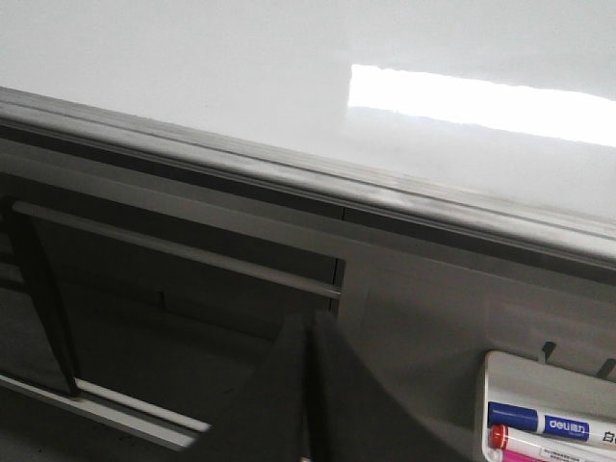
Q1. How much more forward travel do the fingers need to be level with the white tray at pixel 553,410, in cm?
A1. Estimated 16.2cm.

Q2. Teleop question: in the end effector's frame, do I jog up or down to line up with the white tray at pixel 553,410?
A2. Go down.

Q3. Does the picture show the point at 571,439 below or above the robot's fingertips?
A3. In the picture, the point at 571,439 is below the robot's fingertips.

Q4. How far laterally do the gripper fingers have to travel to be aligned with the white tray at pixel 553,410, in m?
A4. 0.170m right, more or less.

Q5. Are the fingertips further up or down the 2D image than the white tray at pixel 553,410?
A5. In the 2D image, the fingertips appear further up.

